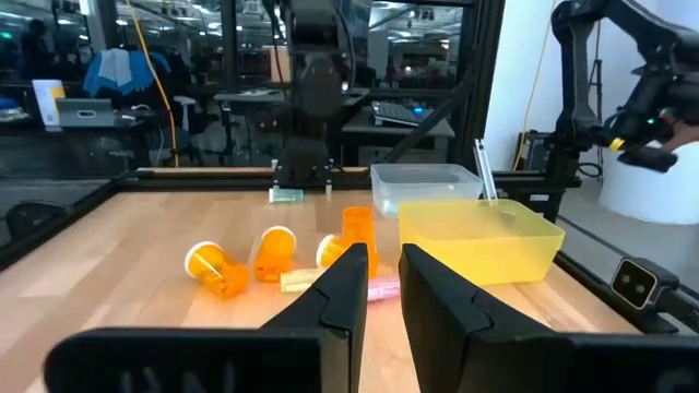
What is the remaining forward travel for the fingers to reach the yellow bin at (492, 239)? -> 27 centimeters
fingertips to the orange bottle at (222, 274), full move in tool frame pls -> left 16 centimeters, down 16 centimeters, forward 24 centimeters
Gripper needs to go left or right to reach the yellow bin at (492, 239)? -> right
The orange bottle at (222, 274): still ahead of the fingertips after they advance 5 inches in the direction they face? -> yes
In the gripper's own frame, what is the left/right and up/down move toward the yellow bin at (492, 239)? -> right 15 centimeters, down 13 centimeters
